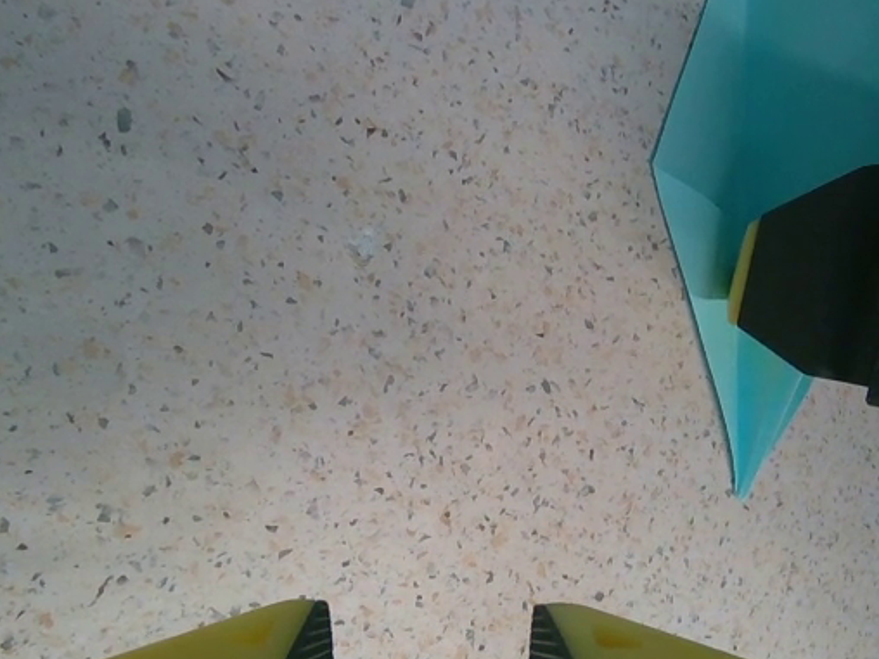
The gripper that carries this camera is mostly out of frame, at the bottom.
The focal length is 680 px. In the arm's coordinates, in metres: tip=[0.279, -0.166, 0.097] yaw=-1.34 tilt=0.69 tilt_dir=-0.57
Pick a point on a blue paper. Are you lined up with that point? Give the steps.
Blue paper: pixel (812, 68)
Spot straight below the gripper: (255, 518)
Gap right in the image ~ 0.208 m
Gap up in the image ~ 0.155 m
Image right, in the arm's axes = (cos(yaw), sin(yaw)) = (cos(-1.34), sin(-1.34)) = (0.229, -0.973)
Image up, in the arm's axes = (-sin(yaw), cos(yaw)) = (0.973, 0.229)
Move = gap right * image right + gap up * image up = 0.208 * (0.229, -0.973) + 0.155 * (0.973, 0.229) = (0.198, -0.167) m
Goal = tip + move = (0.279, -0.166) + (0.198, -0.167) = (0.477, -0.333) m
Distance to move = sqrt(0.198**2 + (-0.167)**2) = 0.259 m
Lined up (within 0.02 m)? 0.259 >= 0.02, so no
